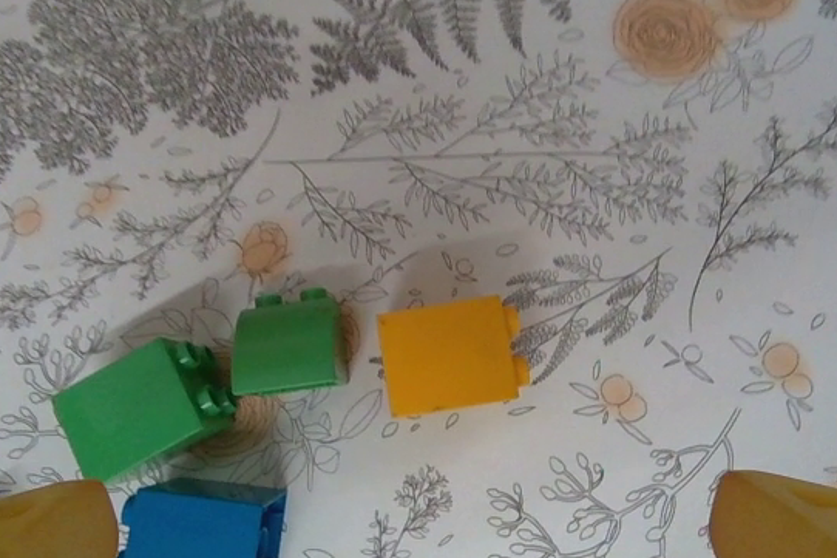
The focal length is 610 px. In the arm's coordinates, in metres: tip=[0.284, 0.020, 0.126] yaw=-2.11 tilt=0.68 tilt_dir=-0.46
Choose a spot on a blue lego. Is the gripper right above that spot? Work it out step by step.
Blue lego: at (203, 549)
Where the gripper would land: (434, 462)
Error right in the image ≈ -0.066 m
Error up in the image ≈ -0.022 m
Image right, in the arm's axes = (cos(yaw), sin(yaw)) = (cos(-2.11), sin(-2.11)) = (-0.513, -0.858)
Image up, in the arm's axes = (-sin(yaw), cos(yaw)) = (0.858, -0.513)
Move = error right × image right + error up × image up = -0.066 × (-0.513, -0.858) + (-0.022) × (0.858, -0.513) = (0.015, 0.068) m
Goal = tip + move = (0.284, 0.020) + (0.015, 0.068) = (0.299, 0.088) m
Distance to move = √(0.015² + 0.068²) = 0.070 m
Lined up (within 0.02 m)? 0.070 ≥ 0.02, so no
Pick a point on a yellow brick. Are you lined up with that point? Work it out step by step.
Yellow brick: at (450, 359)
Where the gripper would land: (434, 462)
Error right in the image ≈ 0.006 m
Error up in the image ≈ 0.031 m
Image right, in the arm's axes = (cos(yaw), sin(yaw)) = (cos(-2.11), sin(-2.11)) = (-0.513, -0.858)
Image up, in the arm's axes = (-sin(yaw), cos(yaw)) = (0.858, -0.513)
Move = error right × image right + error up × image up = 0.006 × (-0.513, -0.858) + 0.031 × (0.858, -0.513) = (0.024, -0.021) m
Goal = tip + move = (0.284, 0.020) + (0.024, -0.021) = (0.308, -0.001) m
Distance to move = √(0.024² + (-0.021)²) = 0.032 m
Lined up (within 0.02 m)? 0.032 ≥ 0.02, so no
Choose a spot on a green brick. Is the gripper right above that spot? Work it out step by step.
Green brick: at (153, 402)
Where the gripper would land: (434, 462)
Error right in the image ≈ -0.083 m
Error up in the image ≈ 0.019 m
Image right, in the arm's axes = (cos(yaw), sin(yaw)) = (cos(-2.11), sin(-2.11)) = (-0.513, -0.858)
Image up, in the arm's axes = (-sin(yaw), cos(yaw)) = (0.858, -0.513)
Move = error right × image right + error up × image up = -0.083 × (-0.513, -0.858) + 0.019 × (0.858, -0.513) = (0.059, 0.061) m
Goal = tip + move = (0.284, 0.020) + (0.059, 0.061) = (0.343, 0.081) m
Distance to move = √(0.059² + 0.061²) = 0.085 m
Lined up (within 0.02 m)? 0.085 ≥ 0.02, so no
